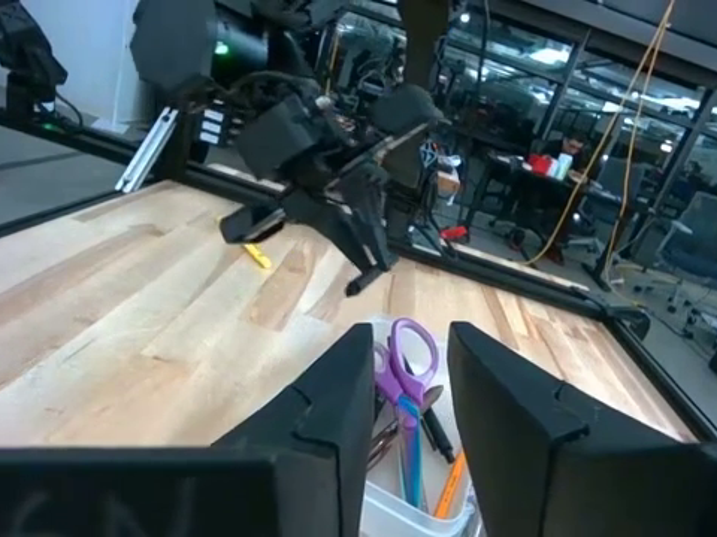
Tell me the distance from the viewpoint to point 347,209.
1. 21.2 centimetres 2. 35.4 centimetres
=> 2.
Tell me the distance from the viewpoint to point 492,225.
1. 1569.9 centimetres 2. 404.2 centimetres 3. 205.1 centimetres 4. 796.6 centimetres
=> 2.
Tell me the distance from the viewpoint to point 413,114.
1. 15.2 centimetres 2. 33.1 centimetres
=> 2.
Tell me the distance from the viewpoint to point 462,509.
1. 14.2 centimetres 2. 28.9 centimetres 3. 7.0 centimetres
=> 2.
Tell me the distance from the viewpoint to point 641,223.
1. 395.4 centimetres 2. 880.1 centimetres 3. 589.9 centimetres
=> 1.
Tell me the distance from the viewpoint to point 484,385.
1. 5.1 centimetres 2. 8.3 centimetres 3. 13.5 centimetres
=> 2.
